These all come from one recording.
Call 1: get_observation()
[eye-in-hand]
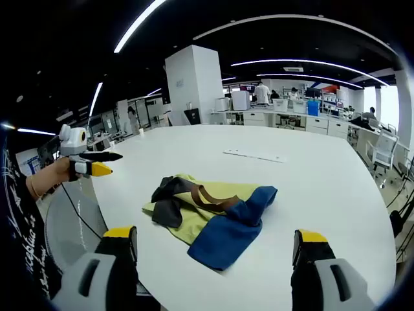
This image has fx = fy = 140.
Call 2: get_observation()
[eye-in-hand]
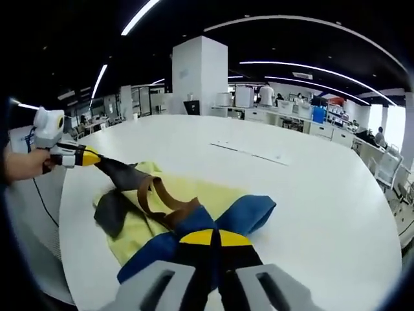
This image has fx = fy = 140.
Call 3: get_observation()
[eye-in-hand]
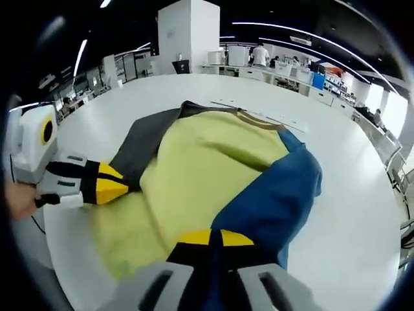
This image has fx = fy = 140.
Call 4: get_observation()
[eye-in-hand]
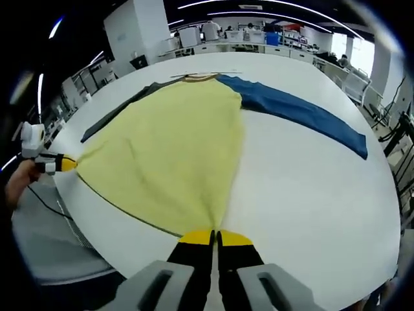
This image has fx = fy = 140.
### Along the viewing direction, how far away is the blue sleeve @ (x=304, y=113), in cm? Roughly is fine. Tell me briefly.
About 21 cm.

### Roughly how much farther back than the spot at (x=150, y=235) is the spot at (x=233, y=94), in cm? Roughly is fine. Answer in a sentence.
My estimate is 14 cm.

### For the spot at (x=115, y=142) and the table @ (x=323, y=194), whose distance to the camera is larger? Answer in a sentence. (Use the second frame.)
The spot at (x=115, y=142) is further.

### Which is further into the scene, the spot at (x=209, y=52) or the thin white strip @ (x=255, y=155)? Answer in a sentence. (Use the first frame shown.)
The farther one is the spot at (x=209, y=52).

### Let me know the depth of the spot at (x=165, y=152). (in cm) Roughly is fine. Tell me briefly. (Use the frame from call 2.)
Roughly 46 cm from the viewpoint.

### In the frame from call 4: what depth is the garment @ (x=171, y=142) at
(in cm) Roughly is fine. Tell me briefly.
Estimated at 20 cm.

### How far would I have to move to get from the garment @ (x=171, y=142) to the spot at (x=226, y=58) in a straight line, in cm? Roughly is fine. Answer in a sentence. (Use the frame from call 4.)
I'd say 69 cm.

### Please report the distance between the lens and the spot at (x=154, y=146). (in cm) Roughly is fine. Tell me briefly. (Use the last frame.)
Roughly 21 cm from the viewpoint.

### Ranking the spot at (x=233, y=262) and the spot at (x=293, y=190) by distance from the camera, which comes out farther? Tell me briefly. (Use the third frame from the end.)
Probably the spot at (x=293, y=190).

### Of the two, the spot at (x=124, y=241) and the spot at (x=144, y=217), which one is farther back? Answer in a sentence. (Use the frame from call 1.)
The spot at (x=144, y=217), it's more distant.

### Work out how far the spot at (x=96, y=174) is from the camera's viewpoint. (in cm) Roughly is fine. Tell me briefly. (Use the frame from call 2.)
33 cm from the camera.

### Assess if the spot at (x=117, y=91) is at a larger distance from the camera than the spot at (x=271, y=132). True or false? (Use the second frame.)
True

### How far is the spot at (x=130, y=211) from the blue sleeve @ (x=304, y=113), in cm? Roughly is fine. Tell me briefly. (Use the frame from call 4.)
Approximately 34 cm.

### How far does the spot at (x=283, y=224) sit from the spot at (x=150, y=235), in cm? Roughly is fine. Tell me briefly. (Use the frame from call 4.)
About 15 cm, straight-line.

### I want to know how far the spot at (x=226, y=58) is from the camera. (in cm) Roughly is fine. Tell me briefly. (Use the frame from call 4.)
Looks like 57 cm.

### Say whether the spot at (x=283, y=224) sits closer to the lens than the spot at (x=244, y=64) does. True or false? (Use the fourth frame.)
True

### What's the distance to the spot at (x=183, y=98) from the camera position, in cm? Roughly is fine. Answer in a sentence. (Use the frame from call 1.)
It's roughly 286 cm from the lens.

